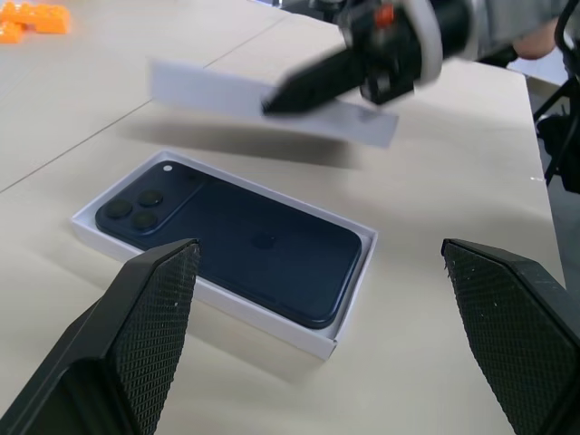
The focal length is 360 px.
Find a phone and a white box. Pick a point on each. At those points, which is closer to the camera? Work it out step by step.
Phone: at (270, 253), depth ≈ 21.9 cm
White box: at (319, 342), depth ≈ 17.8 cm
Depths: 17.8 < 21.9
Closer: white box
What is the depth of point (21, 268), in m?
0.200
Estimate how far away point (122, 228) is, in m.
0.214
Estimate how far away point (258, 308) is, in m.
0.187
